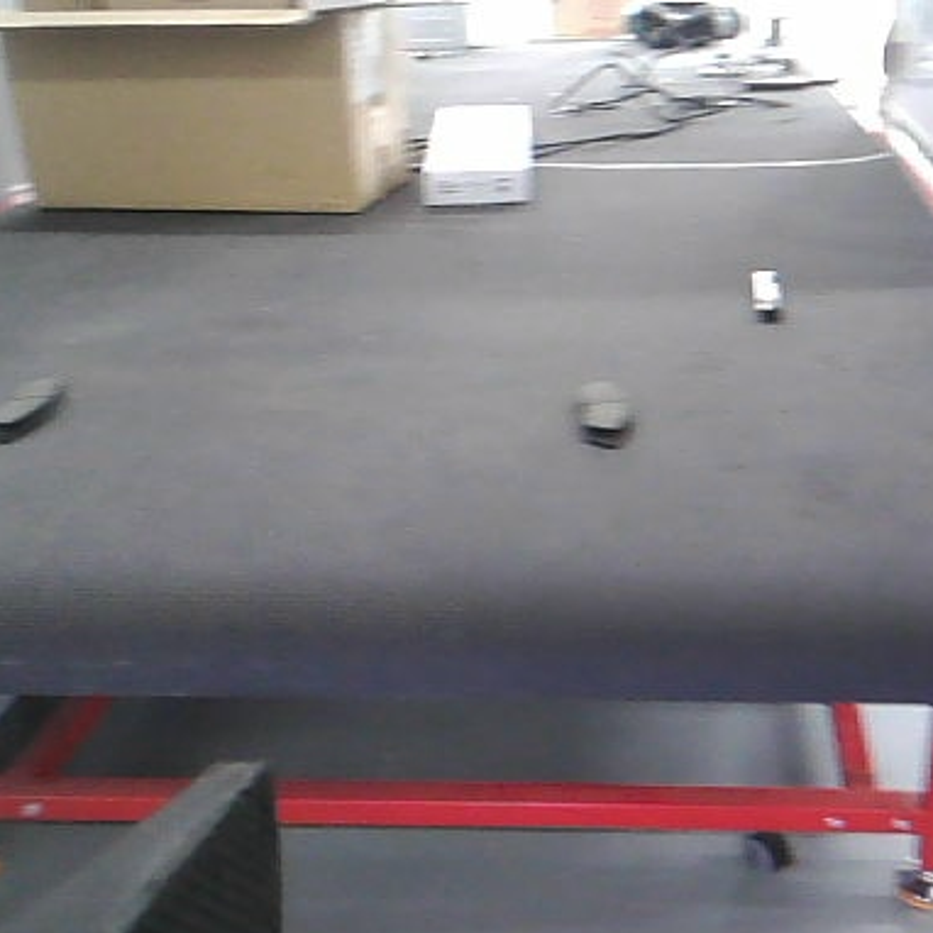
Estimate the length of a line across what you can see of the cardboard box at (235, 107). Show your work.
Physical span: about 51.4 cm
Opposite edges: (15, 107), (409, 107)
Span in the image = 409 - 15 = 394 px
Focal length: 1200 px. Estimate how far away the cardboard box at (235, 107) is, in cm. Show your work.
Depth = focal length * physical span / span in the image = 1200 * 51.4 / 394 = 156.5 cm
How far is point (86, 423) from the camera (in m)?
0.95
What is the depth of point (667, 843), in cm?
166.3
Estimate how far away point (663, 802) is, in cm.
147.8
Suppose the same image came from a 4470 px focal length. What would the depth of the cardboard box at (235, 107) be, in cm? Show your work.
Depth = focal length * physical span / span in the image = 4470 * 51.4 / 394 = 583.1 cm
